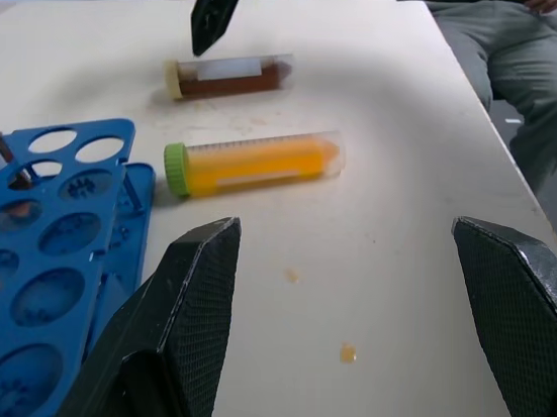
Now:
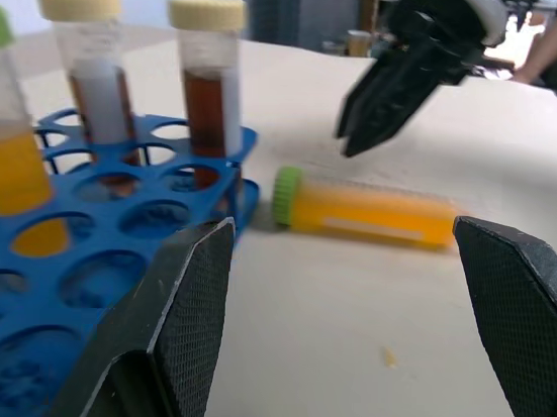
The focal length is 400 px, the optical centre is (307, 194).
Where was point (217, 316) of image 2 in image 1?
on the gripper
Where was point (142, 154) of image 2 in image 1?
[28, 175]
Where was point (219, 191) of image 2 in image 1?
[117, 188]
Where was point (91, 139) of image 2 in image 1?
out of view
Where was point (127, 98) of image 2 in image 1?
out of view
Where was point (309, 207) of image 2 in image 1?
[201, 175]
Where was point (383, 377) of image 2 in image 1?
[292, 289]
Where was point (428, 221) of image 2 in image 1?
[301, 158]
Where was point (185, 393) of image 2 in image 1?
on the gripper
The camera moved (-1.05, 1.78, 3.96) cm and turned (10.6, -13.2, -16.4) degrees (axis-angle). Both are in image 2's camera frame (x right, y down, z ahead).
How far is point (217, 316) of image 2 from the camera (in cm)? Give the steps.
Match in image 1: it moves with the camera, so can't triangulate
Depth ≈ 8.6 cm
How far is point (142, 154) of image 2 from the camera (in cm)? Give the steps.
Match in image 1: (28, 175)
Lens distortion: too large to triangulate
Depth ≈ 22.2 cm
